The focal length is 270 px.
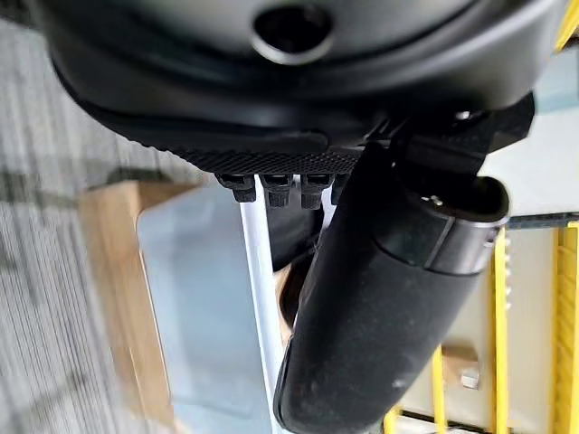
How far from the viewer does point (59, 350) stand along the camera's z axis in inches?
21.20

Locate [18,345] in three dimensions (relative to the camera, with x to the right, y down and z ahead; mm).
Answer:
(-507, 207, 483)

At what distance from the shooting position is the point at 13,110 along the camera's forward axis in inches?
18.94

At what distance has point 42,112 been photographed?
0.52 meters

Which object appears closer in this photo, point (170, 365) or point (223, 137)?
point (223, 137)

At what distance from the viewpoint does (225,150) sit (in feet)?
0.26

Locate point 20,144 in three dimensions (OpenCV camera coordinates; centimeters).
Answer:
(-51.2, -15.5, 49.1)

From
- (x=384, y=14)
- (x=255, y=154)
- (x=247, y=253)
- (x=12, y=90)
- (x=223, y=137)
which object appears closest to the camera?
(x=384, y=14)

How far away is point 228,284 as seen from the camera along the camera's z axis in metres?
0.42

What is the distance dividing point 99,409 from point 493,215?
82.8cm

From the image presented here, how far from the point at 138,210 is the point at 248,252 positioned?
288mm

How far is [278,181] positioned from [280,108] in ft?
0.29

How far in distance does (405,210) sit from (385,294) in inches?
0.79

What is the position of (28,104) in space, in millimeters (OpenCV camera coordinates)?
(-509, -232, 502)

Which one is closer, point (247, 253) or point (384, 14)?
point (384, 14)

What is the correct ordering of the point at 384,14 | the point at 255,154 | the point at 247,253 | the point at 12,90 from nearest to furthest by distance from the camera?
the point at 384,14, the point at 255,154, the point at 247,253, the point at 12,90

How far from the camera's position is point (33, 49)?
506mm

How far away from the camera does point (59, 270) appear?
543 millimetres

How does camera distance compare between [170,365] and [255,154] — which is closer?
[255,154]

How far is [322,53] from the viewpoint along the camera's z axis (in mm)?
47

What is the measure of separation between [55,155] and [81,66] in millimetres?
674

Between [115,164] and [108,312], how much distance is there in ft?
1.10

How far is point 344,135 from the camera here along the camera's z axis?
62 millimetres
